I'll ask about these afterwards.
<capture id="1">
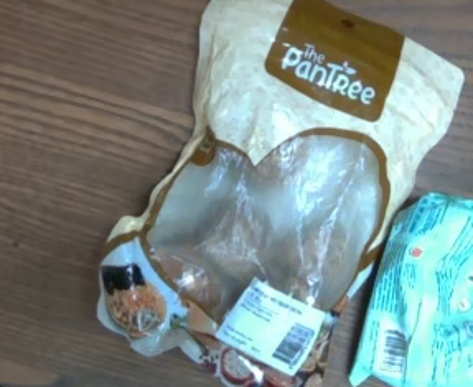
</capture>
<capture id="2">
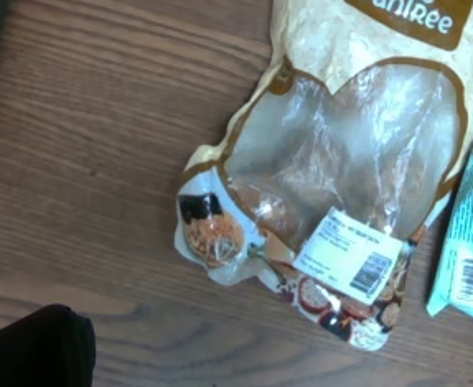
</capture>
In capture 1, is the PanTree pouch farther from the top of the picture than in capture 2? Yes
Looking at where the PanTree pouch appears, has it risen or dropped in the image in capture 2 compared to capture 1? Risen
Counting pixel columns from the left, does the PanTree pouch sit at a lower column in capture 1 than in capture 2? Yes
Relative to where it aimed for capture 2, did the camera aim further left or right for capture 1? Right
